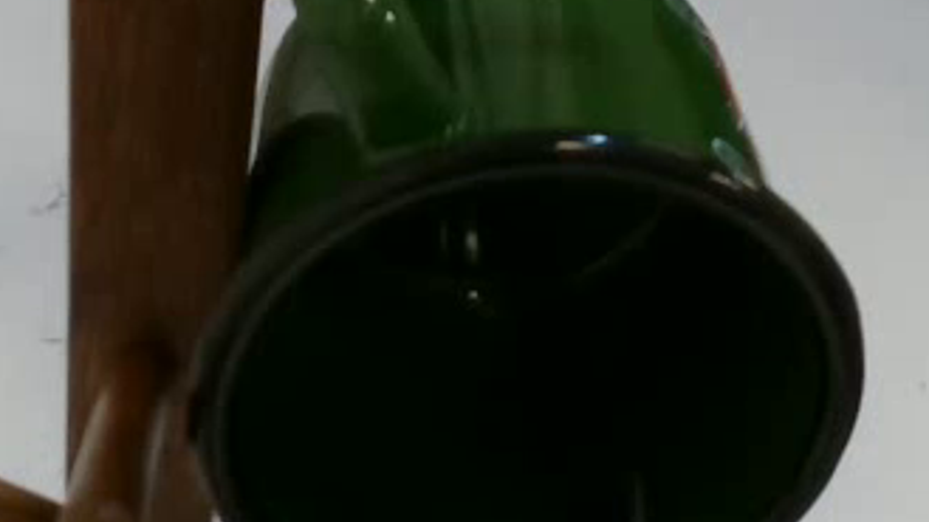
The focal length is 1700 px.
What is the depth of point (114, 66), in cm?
21.5
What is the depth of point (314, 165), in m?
0.221
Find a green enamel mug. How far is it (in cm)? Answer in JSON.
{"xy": [529, 277], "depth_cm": 30.9}
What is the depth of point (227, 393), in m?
0.222
